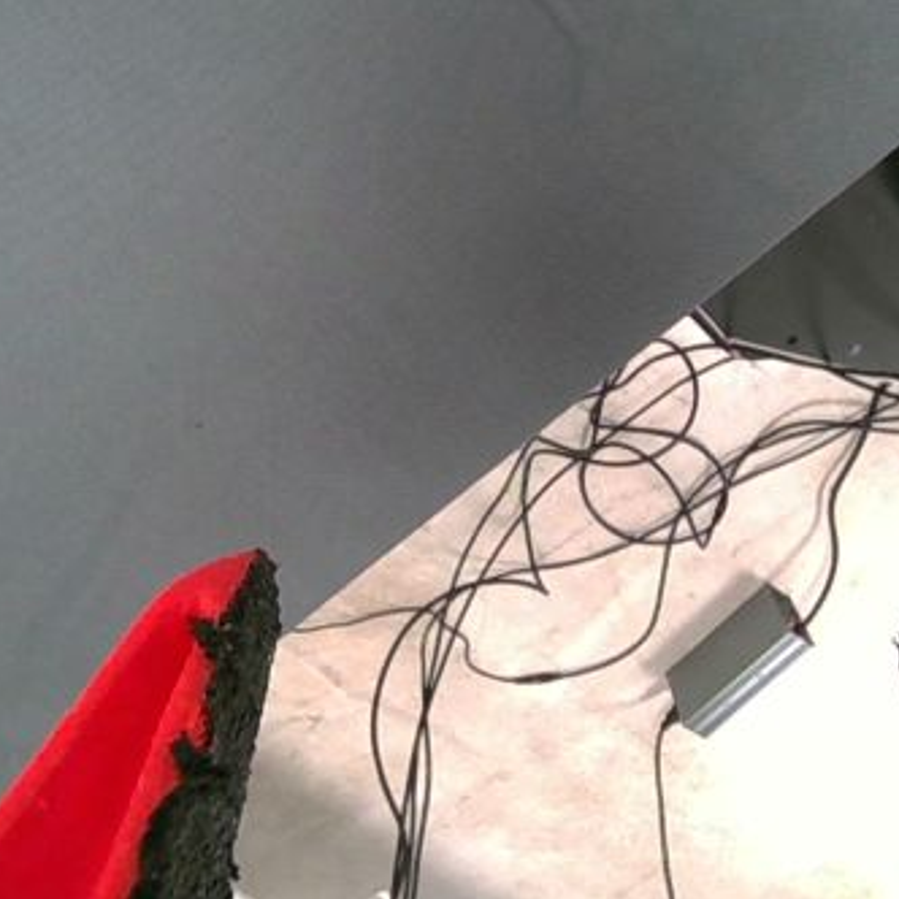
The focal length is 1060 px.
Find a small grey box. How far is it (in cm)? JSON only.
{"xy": [743, 653], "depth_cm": 143.8}
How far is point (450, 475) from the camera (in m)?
0.267
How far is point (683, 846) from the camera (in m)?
1.694
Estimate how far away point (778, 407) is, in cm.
132.1
